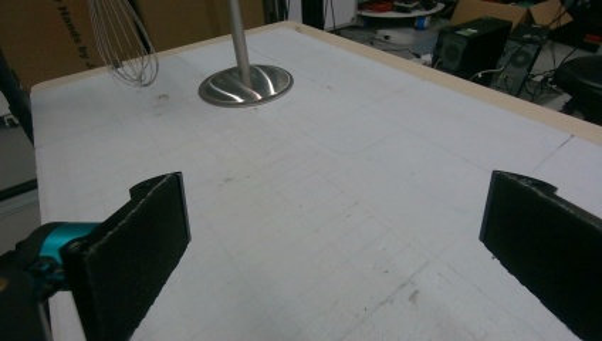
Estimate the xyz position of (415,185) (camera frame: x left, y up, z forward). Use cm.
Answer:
(-10.9, -1.5, 29.5)

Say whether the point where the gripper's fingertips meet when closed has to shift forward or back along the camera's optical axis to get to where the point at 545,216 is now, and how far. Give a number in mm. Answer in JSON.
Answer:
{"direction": "back", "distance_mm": 44}

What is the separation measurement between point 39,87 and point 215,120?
1.216 ft

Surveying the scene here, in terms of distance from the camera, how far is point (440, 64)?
64.79 inches

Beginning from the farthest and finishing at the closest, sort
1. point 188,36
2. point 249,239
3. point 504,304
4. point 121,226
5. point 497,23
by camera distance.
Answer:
point 188,36 → point 497,23 → point 249,239 → point 504,304 → point 121,226

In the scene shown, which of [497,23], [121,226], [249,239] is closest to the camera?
[121,226]

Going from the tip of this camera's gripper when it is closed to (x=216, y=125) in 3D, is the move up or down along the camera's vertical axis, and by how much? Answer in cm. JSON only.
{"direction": "up", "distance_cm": 6.3}

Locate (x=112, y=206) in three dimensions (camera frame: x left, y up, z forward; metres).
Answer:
(0.179, -0.035, 0.293)

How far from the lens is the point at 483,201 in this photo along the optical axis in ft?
0.904

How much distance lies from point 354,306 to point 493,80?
5.702 feet

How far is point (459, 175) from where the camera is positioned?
0.991 feet

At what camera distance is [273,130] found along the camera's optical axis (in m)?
0.381

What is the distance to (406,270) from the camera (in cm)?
22.7

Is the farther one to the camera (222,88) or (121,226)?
(222,88)

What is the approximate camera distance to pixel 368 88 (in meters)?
0.456

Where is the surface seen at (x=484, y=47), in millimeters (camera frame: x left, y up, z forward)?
(-948, 630, 1577)

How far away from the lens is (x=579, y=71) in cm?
92.9

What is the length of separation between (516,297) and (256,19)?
254.8 centimetres

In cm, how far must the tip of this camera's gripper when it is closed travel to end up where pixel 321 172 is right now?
20.4

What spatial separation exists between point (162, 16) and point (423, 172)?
227.5cm

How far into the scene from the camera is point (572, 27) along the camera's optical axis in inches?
84.97

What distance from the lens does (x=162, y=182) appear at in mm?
80

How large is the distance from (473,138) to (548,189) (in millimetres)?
310

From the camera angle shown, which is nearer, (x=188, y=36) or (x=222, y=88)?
(x=222, y=88)

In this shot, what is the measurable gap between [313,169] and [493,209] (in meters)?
0.239

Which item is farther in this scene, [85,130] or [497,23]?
[497,23]

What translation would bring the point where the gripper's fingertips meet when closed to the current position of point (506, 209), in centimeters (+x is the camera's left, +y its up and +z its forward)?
(-4.5, -0.4, -3.2)
